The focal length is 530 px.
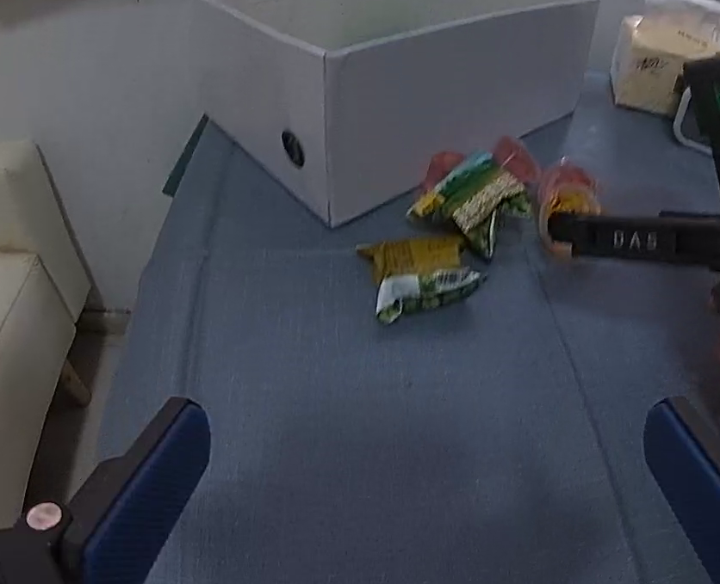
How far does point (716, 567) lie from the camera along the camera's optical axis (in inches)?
2.69

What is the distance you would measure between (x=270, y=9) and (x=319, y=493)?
0.391m

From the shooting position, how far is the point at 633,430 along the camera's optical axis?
0.239 meters

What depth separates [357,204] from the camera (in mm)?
343

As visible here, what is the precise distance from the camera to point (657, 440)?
99 mm

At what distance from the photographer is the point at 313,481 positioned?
23.2 centimetres

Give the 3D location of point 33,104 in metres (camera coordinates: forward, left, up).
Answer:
(0.650, 0.501, 0.263)

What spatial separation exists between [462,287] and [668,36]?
0.372 metres

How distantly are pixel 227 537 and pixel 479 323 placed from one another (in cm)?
17.5

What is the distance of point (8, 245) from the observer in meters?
0.716

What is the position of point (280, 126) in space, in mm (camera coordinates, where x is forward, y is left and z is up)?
(330, 53, 106)

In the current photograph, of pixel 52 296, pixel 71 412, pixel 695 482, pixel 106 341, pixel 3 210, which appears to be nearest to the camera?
pixel 695 482

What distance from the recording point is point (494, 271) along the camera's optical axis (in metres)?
0.317

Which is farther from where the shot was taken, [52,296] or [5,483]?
[52,296]

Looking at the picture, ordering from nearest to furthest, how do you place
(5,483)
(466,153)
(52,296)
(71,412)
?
1. (466,153)
2. (5,483)
3. (52,296)
4. (71,412)

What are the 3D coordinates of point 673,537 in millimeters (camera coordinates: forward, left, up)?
(198, -141, -120)

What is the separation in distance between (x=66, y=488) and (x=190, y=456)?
0.906m

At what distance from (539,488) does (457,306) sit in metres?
0.116

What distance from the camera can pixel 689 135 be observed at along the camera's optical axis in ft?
1.349

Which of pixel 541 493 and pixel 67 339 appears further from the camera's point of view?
pixel 67 339

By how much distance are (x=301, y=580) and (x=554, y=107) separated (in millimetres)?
415

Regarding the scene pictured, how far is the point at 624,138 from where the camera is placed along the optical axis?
1.403 ft

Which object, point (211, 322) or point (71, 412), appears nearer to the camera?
point (211, 322)
